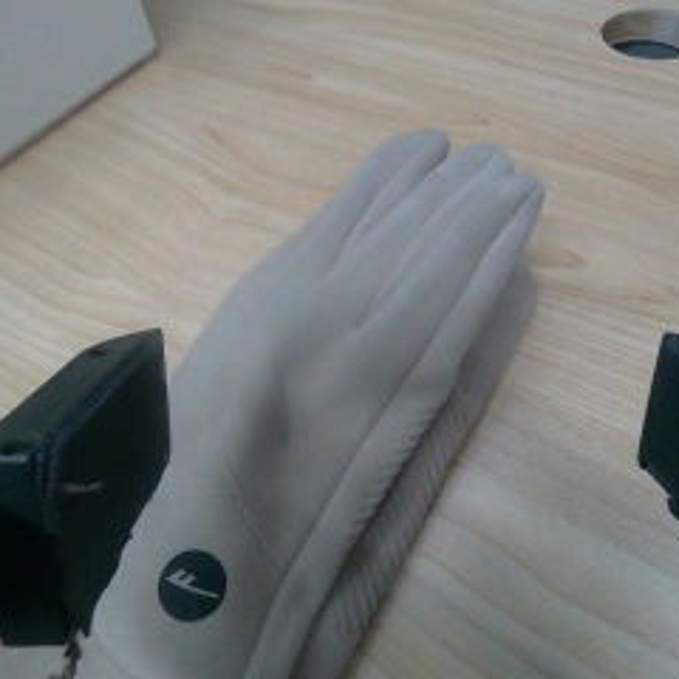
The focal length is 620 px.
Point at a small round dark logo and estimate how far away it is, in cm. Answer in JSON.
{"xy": [190, 584], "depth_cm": 14.0}
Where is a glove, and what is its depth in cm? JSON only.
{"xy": [355, 383], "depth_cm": 17.5}
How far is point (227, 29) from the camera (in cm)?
35.9
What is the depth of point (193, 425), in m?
0.166
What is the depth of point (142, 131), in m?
0.306
